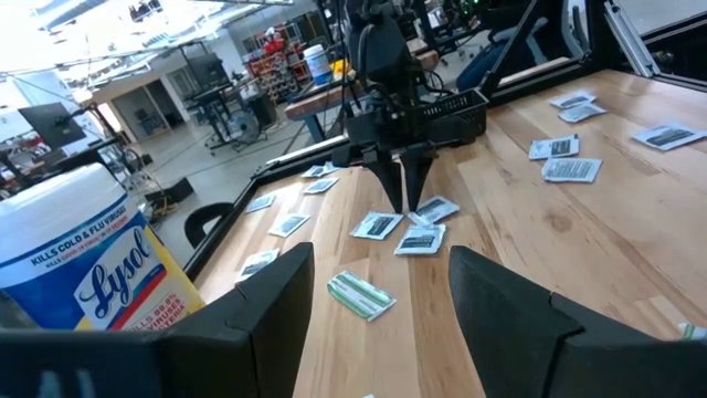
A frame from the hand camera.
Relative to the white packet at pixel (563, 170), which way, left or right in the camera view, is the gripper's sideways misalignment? left
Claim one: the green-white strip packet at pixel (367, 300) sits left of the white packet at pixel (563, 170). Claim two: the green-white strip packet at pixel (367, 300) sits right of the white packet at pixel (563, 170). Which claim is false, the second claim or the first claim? the second claim
